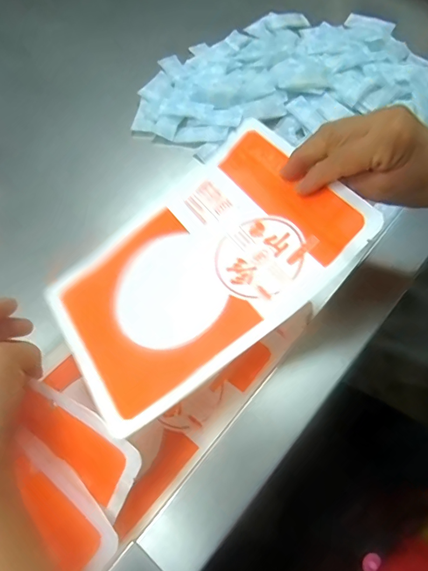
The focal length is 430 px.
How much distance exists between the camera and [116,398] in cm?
31.7

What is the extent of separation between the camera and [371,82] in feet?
1.754

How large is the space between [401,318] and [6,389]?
0.921m

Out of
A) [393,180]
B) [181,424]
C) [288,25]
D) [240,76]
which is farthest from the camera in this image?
[288,25]

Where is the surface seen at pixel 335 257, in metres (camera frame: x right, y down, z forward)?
(0.088, -0.020, 0.314)

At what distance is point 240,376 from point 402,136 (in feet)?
0.732

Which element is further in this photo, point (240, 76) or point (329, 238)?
point (240, 76)

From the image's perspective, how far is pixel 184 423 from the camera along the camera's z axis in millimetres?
365

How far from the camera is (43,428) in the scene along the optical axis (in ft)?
1.080

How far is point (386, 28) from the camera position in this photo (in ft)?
2.033

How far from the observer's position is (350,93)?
1.751 feet

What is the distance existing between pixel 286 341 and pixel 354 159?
0.167 m

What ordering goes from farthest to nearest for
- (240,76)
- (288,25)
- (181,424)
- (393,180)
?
(288,25)
(240,76)
(181,424)
(393,180)

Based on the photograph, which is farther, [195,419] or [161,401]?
[195,419]

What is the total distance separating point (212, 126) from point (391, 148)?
0.980ft

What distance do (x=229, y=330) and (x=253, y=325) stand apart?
0.018 metres

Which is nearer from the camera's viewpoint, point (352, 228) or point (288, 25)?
point (352, 228)

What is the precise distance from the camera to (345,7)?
851mm

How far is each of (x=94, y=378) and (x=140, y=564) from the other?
0.131m

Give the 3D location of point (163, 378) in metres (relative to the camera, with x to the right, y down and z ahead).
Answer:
(-0.037, 0.069, 0.316)

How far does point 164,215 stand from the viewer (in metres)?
0.378

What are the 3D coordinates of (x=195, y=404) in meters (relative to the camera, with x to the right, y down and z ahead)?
(-0.016, 0.104, 0.373)

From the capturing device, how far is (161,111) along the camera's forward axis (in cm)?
55.1
